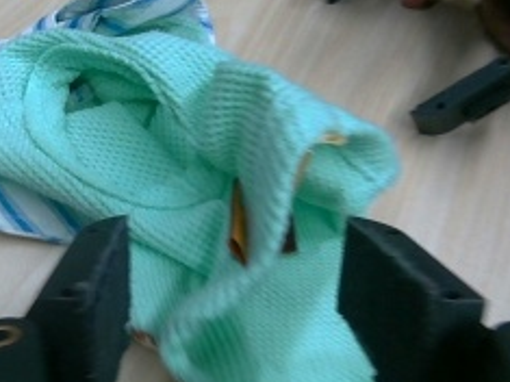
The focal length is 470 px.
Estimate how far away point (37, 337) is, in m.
0.07
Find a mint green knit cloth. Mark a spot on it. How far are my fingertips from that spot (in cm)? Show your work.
Where the fingertips would meet: at (235, 255), depth: about 11.4 cm
Mint green knit cloth: at (126, 122), depth: about 16.2 cm
Ahead = object depth - fingertip depth = 16.2 - 11.4 = 4.8 cm
Right of the fingertips: about -3.3 cm
Down from the fingertips: about -4.2 cm
Straight-line distance = sqrt(ahead^2 + right^2 + down^2) = sqrt(4.8^2 + (-3.3)^2 + (-4.2)^2) = 7.2 cm
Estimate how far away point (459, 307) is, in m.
0.07
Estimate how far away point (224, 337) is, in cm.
12.1
